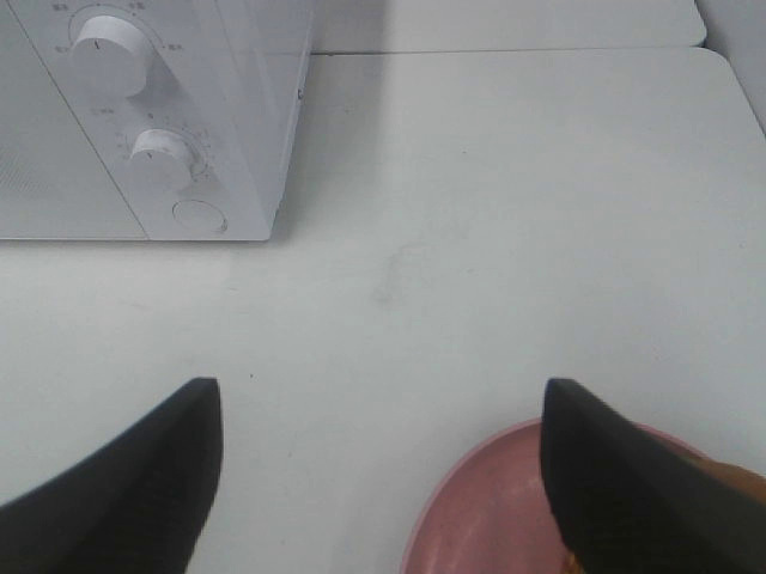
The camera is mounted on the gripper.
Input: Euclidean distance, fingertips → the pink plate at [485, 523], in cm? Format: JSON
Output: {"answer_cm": 24.6}
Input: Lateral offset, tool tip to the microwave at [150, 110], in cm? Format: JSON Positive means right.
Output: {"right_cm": -12.9}
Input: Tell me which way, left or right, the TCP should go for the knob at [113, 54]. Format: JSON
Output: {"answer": "left"}
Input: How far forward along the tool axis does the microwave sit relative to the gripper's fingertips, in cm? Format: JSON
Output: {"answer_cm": 25.5}
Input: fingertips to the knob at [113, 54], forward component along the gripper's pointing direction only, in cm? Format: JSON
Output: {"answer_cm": 21.6}
